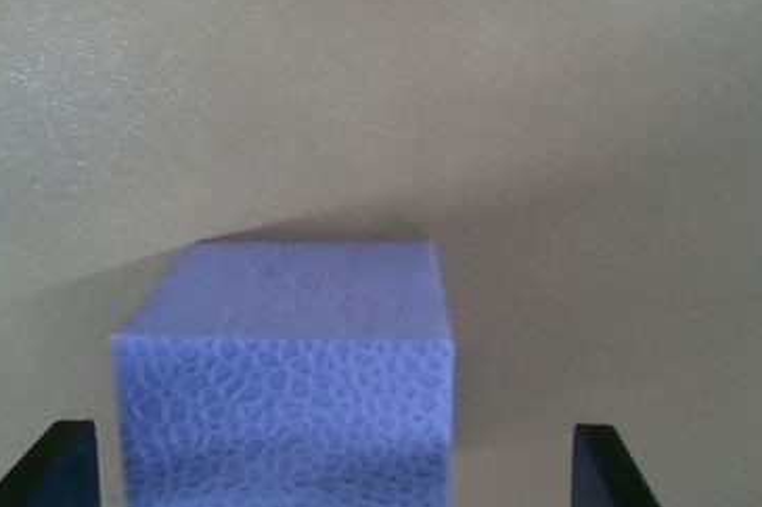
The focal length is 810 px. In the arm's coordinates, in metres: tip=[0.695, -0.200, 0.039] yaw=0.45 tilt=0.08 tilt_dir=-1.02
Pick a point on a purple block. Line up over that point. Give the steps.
Purple block: at (283, 369)
Going straight down, the gripper lands at: (334, 470)
Error right in the picture ~ -0.008 m
Error up in the picture ~ 0.029 m
Picture right, in the arm's axes = (cos(yaw), sin(yaw)) = (cos(0.45), sin(0.45)) = (0.900, 0.435)
Picture up, in the arm's axes = (-sin(yaw), cos(yaw)) = (-0.435, 0.900)
Move = error right * picture right + error up * picture up = -0.008 * (0.900, 0.435) + 0.029 * (-0.435, 0.900) = (-0.020, 0.023) m
Goal = tip + move = (0.695, -0.200) + (-0.020, 0.023) = (0.675, -0.177) m
Distance to move = sqrt((-0.020)**2 + 0.023**2) = 0.030 m
Lined up before the move (within 0.02 m)? 0.030 >= 0.02, so no
